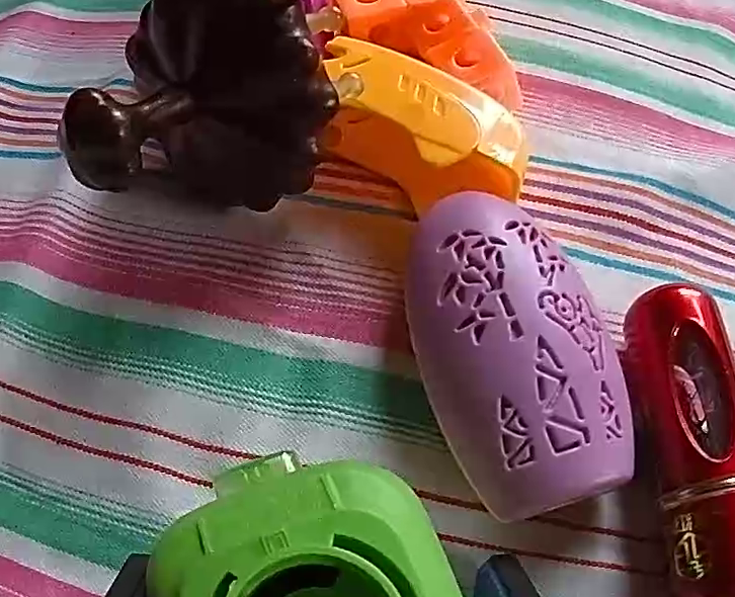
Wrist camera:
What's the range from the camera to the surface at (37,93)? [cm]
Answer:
~18.6 cm
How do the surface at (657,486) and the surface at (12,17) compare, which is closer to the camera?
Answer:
the surface at (657,486)
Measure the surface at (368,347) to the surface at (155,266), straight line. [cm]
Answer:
~5.8 cm
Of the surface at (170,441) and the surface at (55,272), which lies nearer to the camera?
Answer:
the surface at (170,441)
